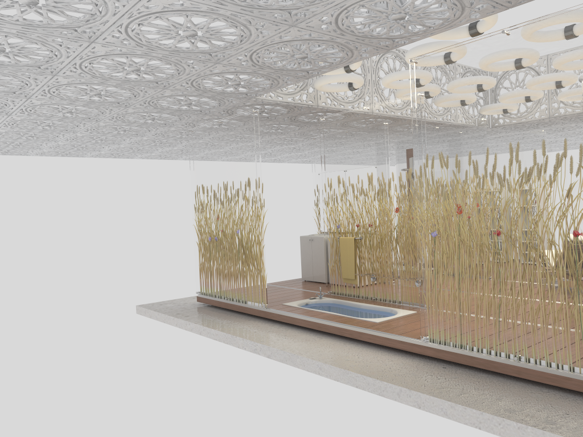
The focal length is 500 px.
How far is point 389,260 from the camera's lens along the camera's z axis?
6525 mm

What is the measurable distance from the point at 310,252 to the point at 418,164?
4.40 m

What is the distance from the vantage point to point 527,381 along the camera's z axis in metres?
4.00

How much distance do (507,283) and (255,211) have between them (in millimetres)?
3481

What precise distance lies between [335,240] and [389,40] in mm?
3312

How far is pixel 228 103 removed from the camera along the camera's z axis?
7.00m

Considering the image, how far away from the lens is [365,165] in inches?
266

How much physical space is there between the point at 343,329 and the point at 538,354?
2114mm

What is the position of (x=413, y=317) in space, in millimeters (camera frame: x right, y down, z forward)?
(1380, 1117, 5707)

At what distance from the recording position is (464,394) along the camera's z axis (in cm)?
380

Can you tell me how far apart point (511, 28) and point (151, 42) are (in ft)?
9.71

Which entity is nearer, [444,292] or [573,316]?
[573,316]

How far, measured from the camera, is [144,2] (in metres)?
3.57

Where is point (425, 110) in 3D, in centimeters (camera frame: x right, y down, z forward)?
(120, -97, 451)

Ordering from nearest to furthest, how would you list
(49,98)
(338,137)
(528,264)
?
(528,264), (49,98), (338,137)

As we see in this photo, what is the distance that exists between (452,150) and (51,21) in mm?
3360

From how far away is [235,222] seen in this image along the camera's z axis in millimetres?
7016

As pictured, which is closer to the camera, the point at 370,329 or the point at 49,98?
the point at 370,329

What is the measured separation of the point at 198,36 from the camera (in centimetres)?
435

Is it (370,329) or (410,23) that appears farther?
(370,329)

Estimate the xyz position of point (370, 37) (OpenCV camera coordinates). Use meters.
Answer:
(0.71, -1.63, 4.54)

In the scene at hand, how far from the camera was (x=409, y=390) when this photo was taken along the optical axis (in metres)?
3.94

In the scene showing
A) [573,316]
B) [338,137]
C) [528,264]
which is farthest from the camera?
[338,137]
